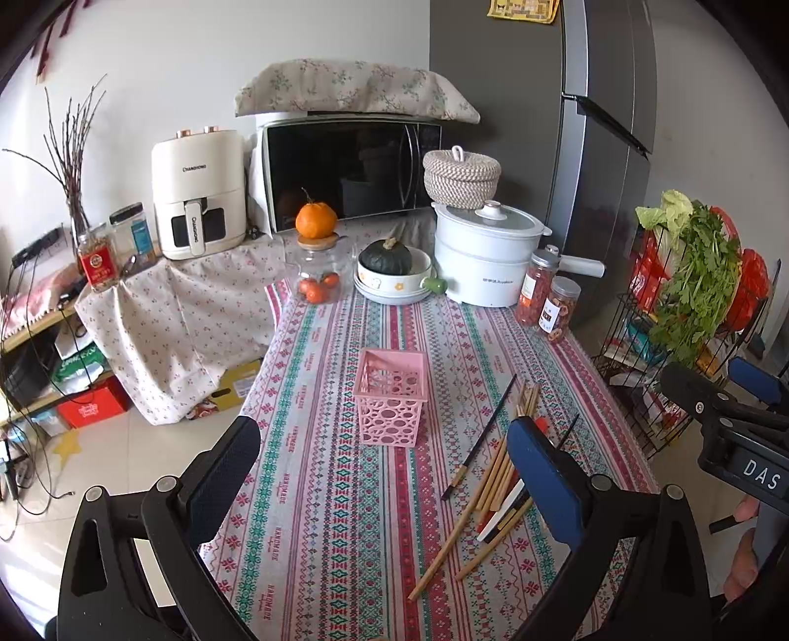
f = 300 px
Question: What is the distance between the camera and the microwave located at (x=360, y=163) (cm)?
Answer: 63.0 cm

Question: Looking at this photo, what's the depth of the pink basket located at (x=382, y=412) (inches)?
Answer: 12.8 in

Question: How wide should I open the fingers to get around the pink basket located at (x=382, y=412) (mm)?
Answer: 73 mm

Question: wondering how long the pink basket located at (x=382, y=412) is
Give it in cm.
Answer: 11.7 cm

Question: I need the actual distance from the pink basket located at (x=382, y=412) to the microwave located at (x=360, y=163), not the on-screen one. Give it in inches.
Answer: 22.7 in

